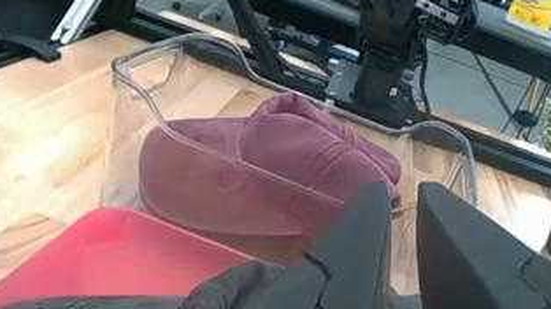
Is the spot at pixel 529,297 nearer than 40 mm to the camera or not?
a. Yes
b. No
b
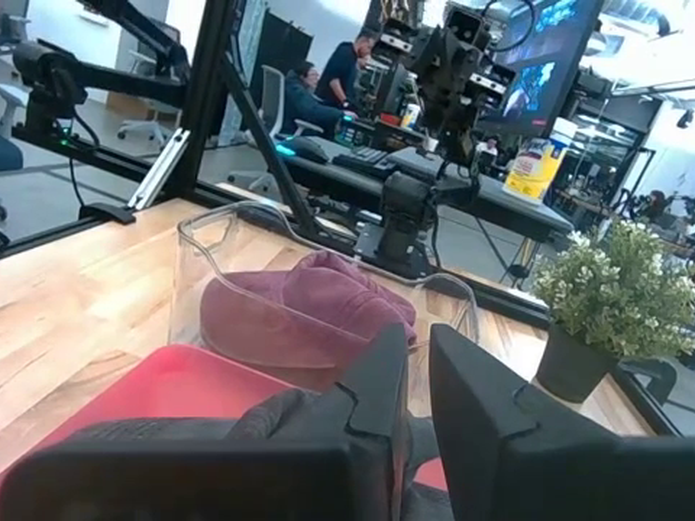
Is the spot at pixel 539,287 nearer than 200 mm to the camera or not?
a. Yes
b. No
b
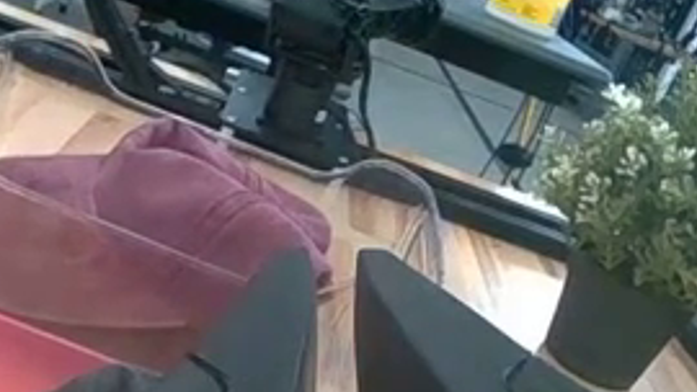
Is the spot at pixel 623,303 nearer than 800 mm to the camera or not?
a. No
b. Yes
b
